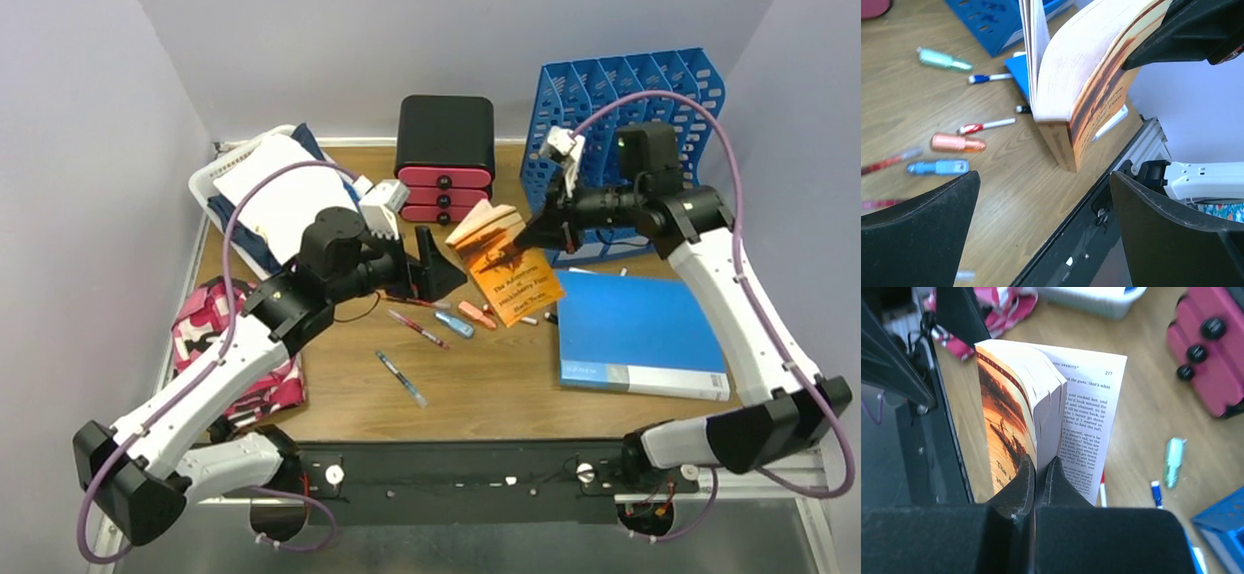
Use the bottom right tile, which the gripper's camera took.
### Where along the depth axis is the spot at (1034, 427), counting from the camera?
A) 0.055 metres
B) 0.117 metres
B)

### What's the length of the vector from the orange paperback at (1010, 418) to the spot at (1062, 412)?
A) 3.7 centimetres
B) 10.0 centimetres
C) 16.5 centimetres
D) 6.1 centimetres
A)

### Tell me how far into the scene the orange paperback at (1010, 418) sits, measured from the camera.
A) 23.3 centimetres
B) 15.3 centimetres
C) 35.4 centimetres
B)

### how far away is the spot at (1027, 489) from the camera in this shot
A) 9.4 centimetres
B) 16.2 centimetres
A)

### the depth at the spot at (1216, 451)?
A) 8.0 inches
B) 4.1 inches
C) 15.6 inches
C)

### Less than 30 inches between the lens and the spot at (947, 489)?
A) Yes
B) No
A)

